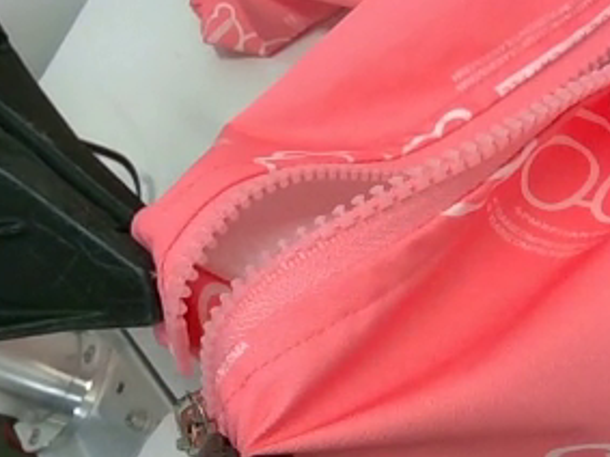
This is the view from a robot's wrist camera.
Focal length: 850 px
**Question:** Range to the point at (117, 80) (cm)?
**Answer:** Roughly 59.1 cm.

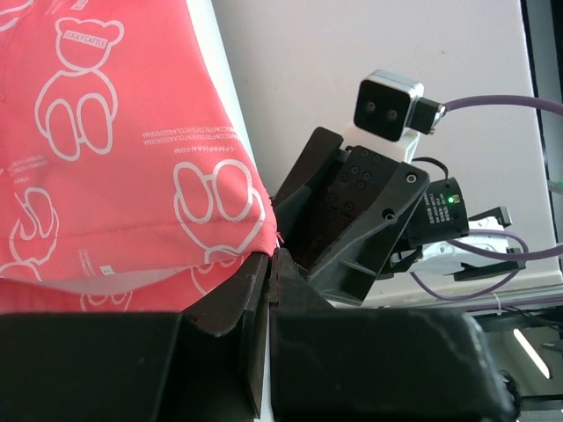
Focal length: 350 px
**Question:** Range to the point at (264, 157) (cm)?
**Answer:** Roughly 76.7 cm.

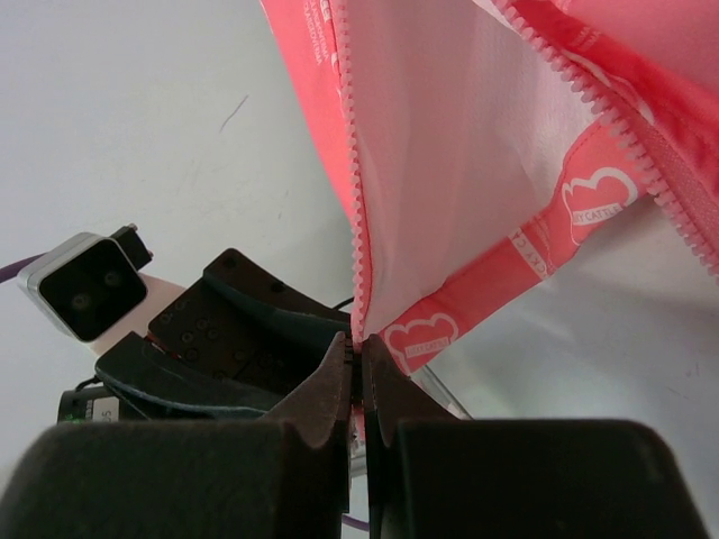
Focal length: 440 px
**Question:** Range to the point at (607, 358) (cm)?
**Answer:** Roughly 17.6 cm.

